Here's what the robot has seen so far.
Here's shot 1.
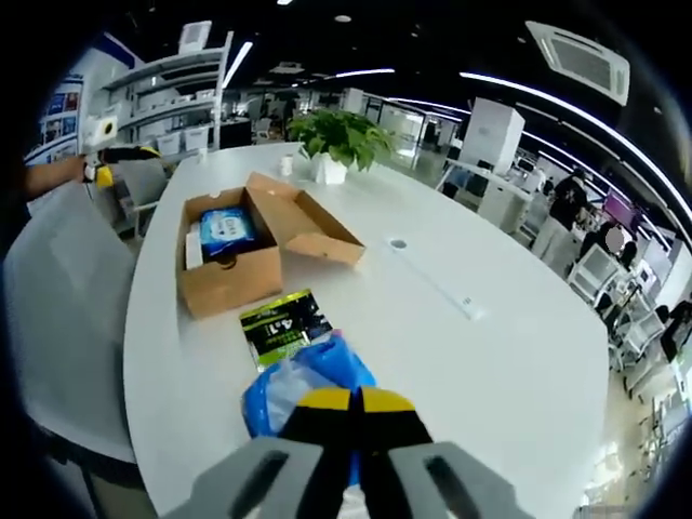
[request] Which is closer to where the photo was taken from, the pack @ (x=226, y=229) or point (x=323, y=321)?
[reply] point (x=323, y=321)
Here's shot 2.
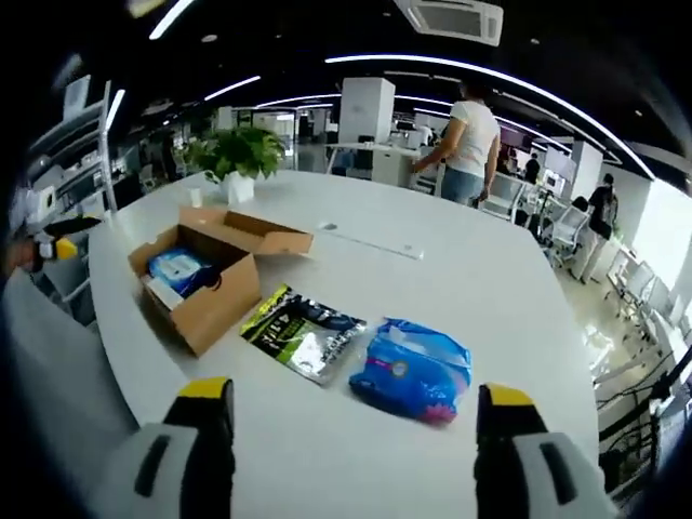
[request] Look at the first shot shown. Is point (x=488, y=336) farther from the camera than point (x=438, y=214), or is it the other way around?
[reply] point (x=438, y=214)
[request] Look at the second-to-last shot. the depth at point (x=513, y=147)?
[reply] 388.8 cm
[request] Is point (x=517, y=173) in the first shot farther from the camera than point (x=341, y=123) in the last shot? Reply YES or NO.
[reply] NO
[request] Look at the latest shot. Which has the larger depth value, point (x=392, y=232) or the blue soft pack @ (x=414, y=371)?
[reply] point (x=392, y=232)
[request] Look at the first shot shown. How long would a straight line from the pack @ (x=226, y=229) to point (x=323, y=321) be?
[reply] 29.0 cm
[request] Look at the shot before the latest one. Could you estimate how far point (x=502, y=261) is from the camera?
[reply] 58.4 cm
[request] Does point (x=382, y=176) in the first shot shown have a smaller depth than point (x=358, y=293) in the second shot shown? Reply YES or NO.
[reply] NO
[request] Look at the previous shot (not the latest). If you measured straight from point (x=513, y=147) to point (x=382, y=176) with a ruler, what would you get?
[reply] 539.6 cm
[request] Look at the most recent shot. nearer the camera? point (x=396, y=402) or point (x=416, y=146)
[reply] point (x=396, y=402)
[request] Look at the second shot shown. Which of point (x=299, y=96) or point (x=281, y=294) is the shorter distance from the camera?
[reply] point (x=281, y=294)
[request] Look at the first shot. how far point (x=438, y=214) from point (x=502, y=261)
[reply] 29.3 cm
